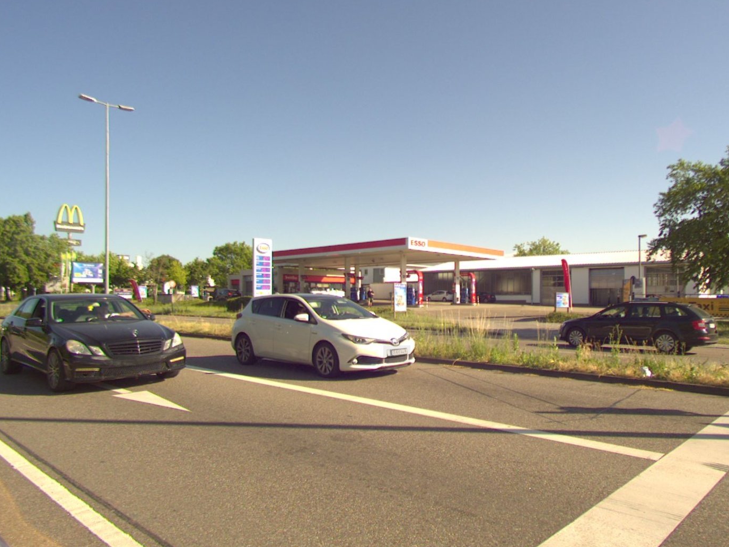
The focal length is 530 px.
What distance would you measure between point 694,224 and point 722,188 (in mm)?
1813

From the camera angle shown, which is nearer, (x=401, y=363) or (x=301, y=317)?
(x=401, y=363)

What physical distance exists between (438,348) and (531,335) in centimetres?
1443

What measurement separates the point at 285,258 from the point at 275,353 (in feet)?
160

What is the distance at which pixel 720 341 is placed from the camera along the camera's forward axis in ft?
43.3

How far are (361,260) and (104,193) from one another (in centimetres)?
3466

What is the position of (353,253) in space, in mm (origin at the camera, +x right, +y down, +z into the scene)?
(-991, -1797, 50749)

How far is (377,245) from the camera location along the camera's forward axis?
4832cm

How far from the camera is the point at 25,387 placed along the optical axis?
9034 millimetres

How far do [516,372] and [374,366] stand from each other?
271 cm

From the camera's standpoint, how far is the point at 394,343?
9.22 m

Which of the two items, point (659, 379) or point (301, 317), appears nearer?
point (659, 379)

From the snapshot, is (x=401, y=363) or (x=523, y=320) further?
(x=523, y=320)

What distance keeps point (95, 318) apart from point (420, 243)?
3729 cm

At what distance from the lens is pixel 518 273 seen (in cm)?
6370

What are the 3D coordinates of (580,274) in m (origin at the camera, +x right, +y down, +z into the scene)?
(24.39, 0.12, 57.89)

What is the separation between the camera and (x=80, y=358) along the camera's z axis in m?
8.77

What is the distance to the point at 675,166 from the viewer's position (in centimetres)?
2332

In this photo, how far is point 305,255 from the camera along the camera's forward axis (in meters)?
56.1

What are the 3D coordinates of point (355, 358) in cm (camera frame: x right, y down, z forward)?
(-14, 139, 889)

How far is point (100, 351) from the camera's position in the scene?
29.3ft

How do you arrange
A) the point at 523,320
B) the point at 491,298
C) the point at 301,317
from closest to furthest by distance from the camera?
1. the point at 301,317
2. the point at 523,320
3. the point at 491,298

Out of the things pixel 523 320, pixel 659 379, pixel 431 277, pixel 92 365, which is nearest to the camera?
pixel 659 379
